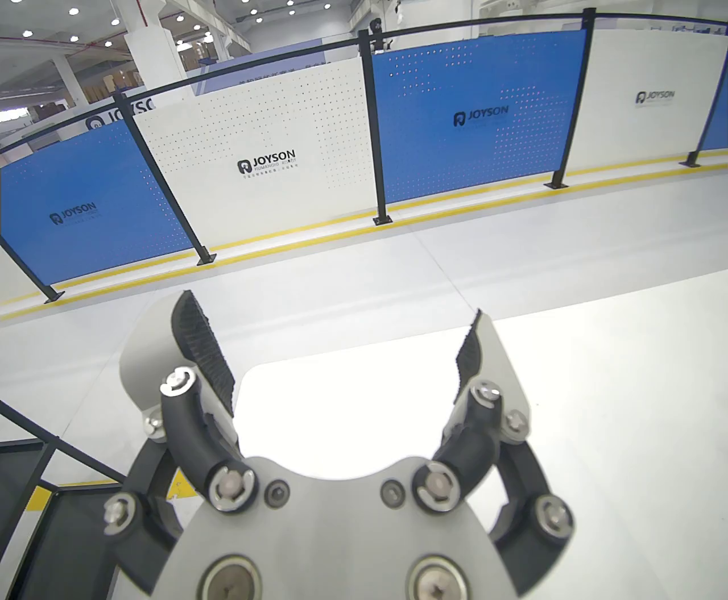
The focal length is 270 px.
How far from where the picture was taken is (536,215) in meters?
1.83

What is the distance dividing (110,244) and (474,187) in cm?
268.9

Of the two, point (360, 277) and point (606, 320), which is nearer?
point (606, 320)

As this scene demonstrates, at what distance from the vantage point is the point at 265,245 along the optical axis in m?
2.04

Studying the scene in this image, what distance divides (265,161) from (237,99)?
1.196 ft

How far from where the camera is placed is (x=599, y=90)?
5.633ft

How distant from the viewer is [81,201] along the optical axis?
1618 mm

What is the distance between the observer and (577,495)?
0.27m

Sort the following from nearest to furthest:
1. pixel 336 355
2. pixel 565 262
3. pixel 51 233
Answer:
pixel 336 355 → pixel 565 262 → pixel 51 233

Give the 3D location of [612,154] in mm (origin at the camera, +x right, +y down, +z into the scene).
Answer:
(2174, -1208, 2030)

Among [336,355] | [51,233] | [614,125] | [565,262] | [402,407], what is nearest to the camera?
[402,407]

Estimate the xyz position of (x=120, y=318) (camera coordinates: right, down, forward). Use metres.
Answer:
(-1.404, 0.094, 1.650)

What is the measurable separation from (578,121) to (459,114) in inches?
37.61

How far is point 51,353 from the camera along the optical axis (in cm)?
153.1

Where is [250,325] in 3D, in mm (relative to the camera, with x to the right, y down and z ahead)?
(-527, 122, 1519)

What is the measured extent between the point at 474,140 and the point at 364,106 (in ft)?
2.67

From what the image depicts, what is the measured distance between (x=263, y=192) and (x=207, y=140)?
0.44 m

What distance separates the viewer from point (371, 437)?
35.4 centimetres

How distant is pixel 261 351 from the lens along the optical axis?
1.37 metres

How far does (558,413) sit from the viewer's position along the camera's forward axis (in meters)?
0.33

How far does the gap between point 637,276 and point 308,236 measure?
6.428 ft

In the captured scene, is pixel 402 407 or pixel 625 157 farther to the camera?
pixel 625 157
